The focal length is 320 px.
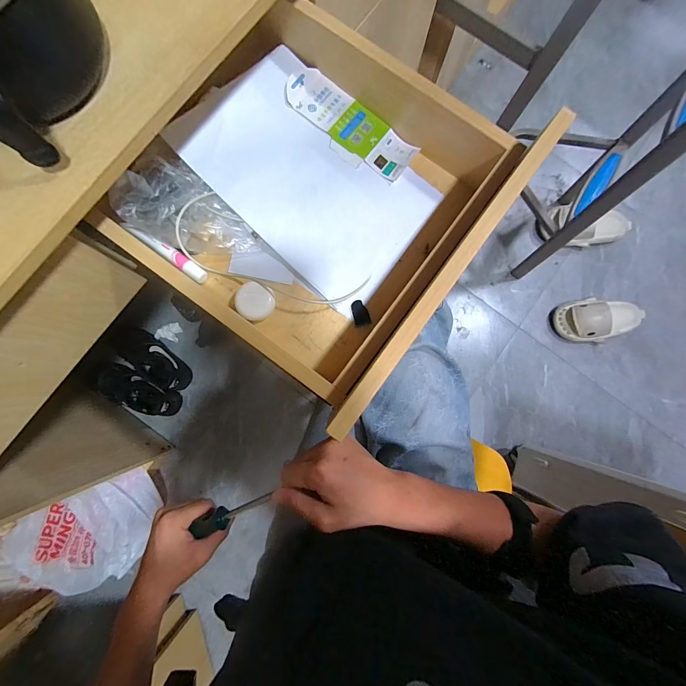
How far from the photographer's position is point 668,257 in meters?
1.049

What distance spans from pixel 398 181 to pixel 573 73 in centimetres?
117.0

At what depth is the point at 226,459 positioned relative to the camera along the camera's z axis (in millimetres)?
965

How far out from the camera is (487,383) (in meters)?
1.006

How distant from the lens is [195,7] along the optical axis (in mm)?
292

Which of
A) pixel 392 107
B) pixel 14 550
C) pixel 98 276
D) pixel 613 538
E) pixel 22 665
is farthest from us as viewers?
pixel 22 665

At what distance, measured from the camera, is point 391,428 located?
0.431 meters

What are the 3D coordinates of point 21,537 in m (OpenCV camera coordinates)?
(-0.788, 0.478, 0.788)

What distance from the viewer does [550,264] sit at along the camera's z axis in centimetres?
104.2

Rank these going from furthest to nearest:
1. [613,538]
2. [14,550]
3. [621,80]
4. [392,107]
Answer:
[621,80] → [14,550] → [392,107] → [613,538]

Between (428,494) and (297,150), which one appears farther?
(297,150)

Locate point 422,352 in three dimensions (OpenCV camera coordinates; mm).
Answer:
(108, 13, 434)

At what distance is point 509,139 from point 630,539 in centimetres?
40.9

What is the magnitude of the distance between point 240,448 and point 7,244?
0.803 metres

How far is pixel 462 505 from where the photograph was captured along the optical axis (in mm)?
318

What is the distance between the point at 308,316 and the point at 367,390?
0.162m

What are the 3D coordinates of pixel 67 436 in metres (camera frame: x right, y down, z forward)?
(-0.605, 0.206, 0.706)

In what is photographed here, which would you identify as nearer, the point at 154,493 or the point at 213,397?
the point at 154,493

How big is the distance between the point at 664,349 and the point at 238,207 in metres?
1.294

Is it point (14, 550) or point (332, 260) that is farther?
point (14, 550)

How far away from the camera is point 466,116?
367 millimetres

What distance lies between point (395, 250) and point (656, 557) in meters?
0.381

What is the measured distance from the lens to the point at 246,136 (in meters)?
0.409
